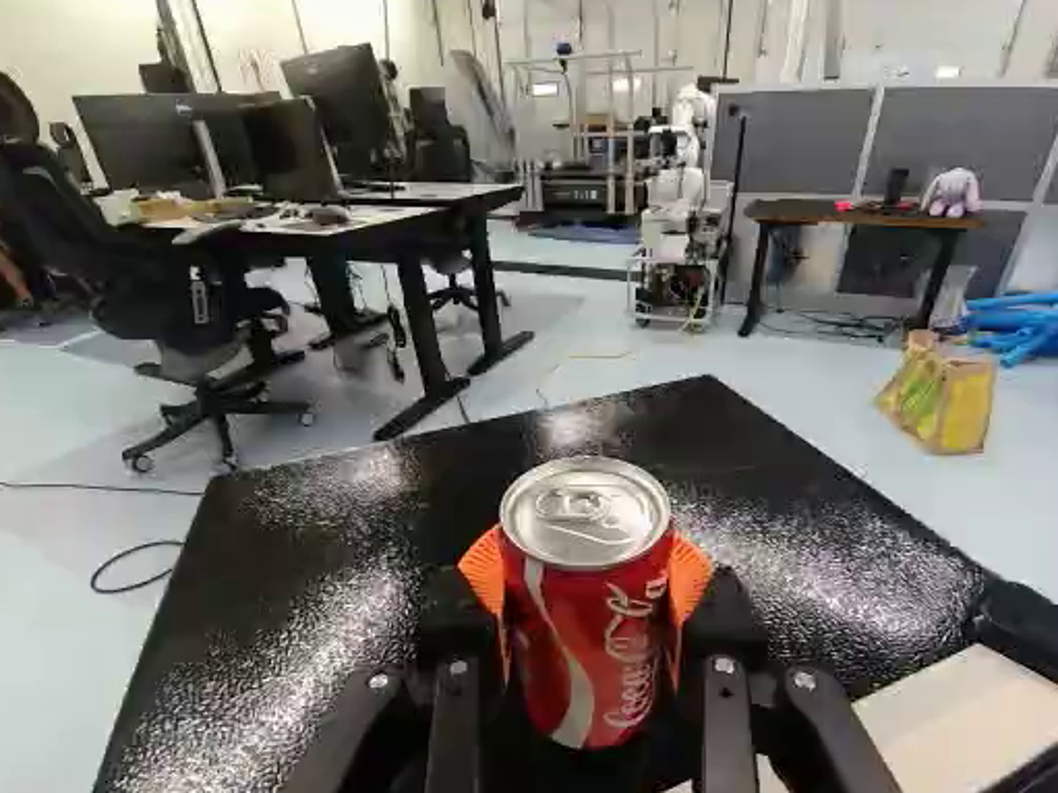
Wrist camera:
**I'd like to know which is nearer the camera: the office chair at <116, 270> or the pale strip at <974, 729>.**
the pale strip

**What depth does the camera see the desk at <404, 239> at?**
1.52m

**From this vantage point, how far off is the yellow bag at <943, 398>?**
1.77m

**To pick up the yellow bag at <943, 398>, how wide is it across?**
0.42m

